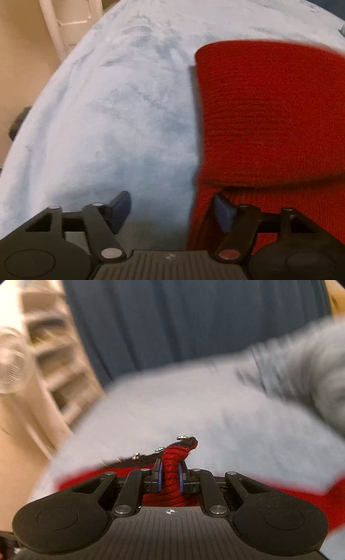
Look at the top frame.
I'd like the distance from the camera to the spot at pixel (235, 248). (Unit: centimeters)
approx. 6 centimeters
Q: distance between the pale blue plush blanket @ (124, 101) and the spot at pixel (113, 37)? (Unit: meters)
approx. 0.15 meters
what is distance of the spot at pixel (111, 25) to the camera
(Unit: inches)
approx. 12 inches
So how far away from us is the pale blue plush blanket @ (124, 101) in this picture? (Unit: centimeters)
approx. 21 centimeters
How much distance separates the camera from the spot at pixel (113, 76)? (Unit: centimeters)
approx. 23 centimeters
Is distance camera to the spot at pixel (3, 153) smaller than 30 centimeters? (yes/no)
no
